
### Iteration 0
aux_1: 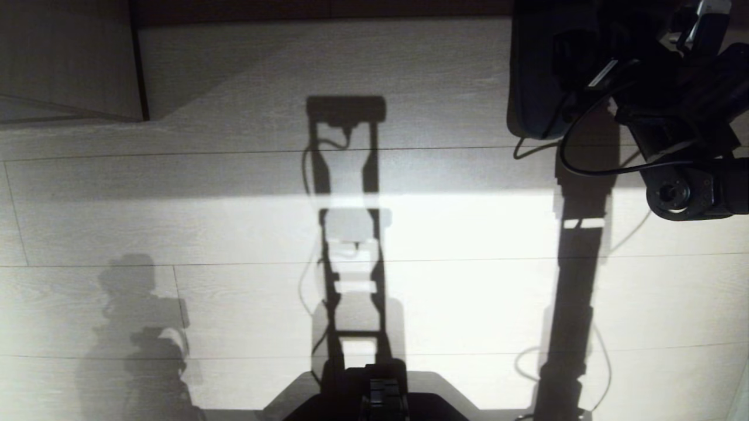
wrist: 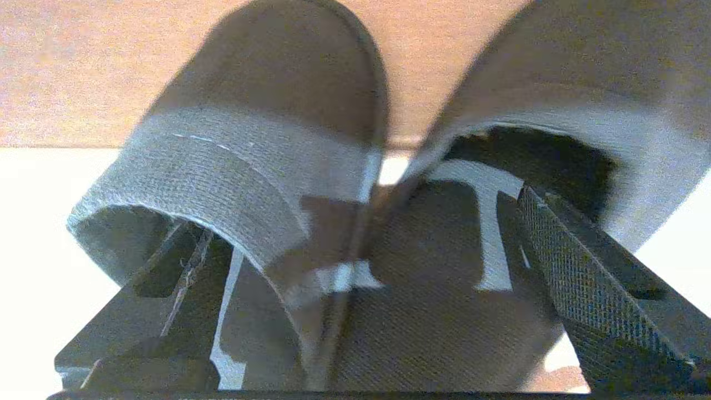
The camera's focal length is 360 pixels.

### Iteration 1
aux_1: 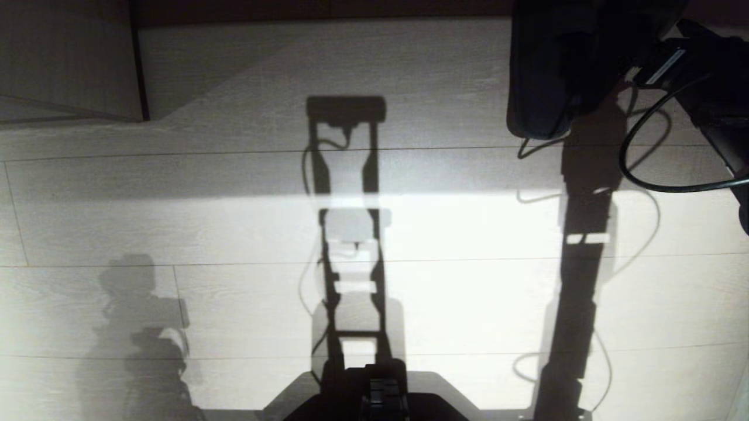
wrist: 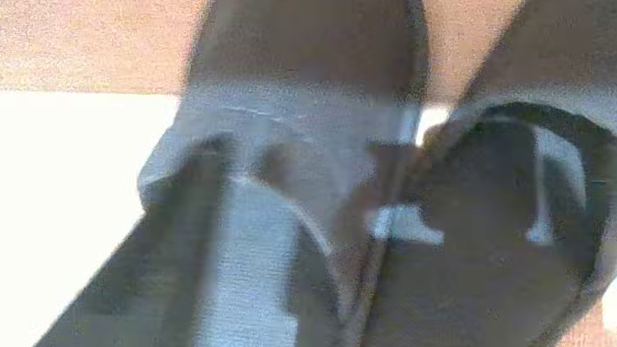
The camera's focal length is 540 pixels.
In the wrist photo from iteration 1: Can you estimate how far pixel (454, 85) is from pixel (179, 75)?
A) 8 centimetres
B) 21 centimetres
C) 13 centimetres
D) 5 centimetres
C) 13 centimetres
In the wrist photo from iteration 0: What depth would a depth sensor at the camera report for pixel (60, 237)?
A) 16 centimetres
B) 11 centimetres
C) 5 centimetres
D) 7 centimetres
A) 16 centimetres
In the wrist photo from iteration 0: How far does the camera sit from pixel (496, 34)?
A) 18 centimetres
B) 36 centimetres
A) 18 centimetres
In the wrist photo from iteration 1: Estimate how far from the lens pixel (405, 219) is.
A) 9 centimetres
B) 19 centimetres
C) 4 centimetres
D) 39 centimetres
B) 19 centimetres
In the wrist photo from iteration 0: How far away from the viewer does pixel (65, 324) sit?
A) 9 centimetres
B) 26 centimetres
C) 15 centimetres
C) 15 centimetres
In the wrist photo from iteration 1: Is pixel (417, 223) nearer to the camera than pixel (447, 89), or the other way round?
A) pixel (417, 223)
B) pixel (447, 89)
A) pixel (417, 223)
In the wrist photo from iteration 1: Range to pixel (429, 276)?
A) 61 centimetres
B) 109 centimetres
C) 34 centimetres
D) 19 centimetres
D) 19 centimetres
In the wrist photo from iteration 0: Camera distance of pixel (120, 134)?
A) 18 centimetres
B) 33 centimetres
A) 18 centimetres
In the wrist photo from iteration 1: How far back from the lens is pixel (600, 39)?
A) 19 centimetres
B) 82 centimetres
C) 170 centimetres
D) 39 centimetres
A) 19 centimetres
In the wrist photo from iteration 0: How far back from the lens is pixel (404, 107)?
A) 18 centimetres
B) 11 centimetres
A) 18 centimetres
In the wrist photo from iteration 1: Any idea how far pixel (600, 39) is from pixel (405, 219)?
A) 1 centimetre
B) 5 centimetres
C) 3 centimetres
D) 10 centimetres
D) 10 centimetres
